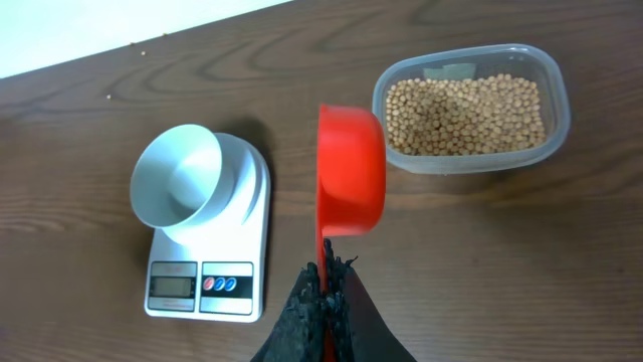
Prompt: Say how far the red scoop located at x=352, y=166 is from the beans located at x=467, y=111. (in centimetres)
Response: 25.5 cm

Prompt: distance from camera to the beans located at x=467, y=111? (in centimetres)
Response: 31.0 cm

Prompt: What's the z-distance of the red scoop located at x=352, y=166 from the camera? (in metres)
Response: 0.101 m

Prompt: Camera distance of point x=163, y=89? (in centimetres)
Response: 53.2 cm

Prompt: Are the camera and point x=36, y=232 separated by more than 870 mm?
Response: no

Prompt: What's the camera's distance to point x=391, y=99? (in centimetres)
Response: 33.0 cm

